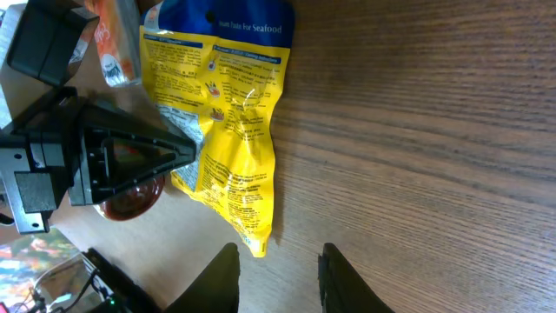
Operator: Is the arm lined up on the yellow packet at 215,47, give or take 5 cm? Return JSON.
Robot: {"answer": false}
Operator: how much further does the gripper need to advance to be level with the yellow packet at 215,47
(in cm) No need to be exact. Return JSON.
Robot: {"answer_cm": 12}
